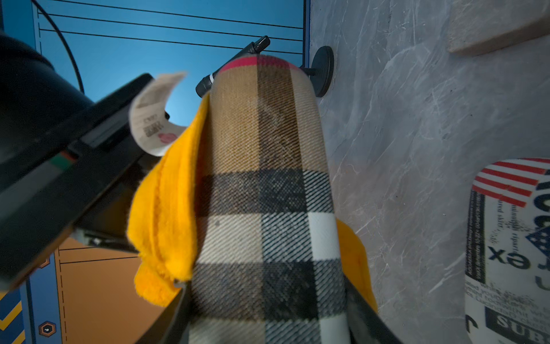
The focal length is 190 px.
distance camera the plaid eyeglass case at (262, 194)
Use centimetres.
6.8
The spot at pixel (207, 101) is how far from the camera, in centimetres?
8.9
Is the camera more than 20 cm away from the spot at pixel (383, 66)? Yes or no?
Yes
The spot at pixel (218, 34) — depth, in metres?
0.585
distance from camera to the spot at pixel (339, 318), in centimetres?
6.3
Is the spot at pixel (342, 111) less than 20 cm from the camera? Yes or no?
No
